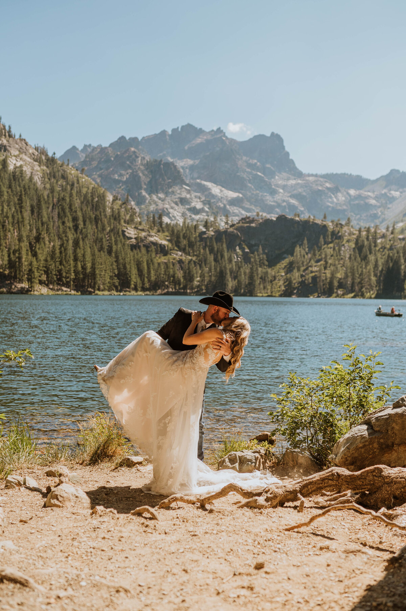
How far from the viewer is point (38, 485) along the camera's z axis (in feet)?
21.3

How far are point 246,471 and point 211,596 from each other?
4.49m

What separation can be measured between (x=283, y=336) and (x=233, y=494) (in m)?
37.6

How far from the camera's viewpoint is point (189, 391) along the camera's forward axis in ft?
20.2

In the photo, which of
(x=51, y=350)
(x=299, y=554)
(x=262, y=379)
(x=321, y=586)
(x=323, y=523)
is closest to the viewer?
(x=321, y=586)

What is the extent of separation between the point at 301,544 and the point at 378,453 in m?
2.45

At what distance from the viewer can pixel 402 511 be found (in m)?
4.83

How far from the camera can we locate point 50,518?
16.5 ft

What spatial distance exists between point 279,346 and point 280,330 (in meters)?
14.7

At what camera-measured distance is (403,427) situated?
586 centimetres

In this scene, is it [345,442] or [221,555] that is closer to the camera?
[221,555]

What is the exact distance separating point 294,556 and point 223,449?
18.8 ft

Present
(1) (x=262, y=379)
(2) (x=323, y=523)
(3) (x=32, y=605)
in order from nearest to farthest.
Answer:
1. (3) (x=32, y=605)
2. (2) (x=323, y=523)
3. (1) (x=262, y=379)

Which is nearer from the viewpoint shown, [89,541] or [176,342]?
[89,541]

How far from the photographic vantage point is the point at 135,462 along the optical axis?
8344 millimetres

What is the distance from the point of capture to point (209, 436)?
12242mm

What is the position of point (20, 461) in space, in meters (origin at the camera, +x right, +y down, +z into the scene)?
(-3.52, 3.00, 7.80)

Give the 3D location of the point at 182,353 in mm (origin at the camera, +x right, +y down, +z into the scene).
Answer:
(-316, 722, 6141)

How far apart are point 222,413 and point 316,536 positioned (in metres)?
10.8

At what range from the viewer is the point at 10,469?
7309 millimetres

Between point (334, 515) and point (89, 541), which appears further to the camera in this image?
point (334, 515)

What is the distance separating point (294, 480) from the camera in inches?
249

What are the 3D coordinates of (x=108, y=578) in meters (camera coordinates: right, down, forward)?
(-0.81, 2.35, 3.47)
